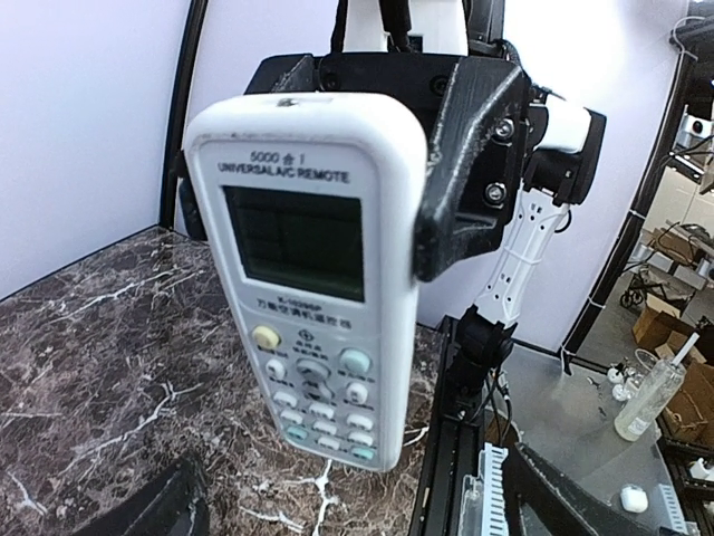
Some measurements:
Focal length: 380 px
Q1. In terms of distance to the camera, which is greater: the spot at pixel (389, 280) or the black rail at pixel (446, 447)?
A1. the black rail at pixel (446, 447)

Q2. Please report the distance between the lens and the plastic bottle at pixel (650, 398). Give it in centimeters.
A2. about 50.6 cm

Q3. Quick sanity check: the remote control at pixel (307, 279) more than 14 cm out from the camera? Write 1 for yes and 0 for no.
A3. 0

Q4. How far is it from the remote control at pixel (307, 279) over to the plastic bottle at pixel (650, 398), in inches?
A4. about 28.7 in

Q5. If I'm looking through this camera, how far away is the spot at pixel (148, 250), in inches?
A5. about 29.0 in

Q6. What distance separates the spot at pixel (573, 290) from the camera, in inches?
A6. about 27.7 in

